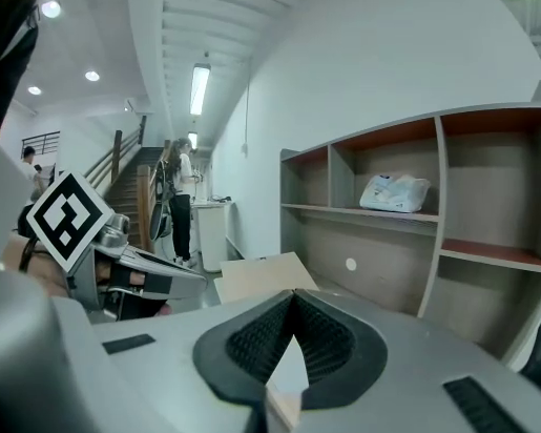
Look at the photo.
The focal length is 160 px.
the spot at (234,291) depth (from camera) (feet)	1.6
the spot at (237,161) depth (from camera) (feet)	6.4
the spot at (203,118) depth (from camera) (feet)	10.1
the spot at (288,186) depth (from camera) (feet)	2.5
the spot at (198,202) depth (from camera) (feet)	6.1
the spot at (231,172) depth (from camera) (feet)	7.4
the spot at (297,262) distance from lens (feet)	2.1
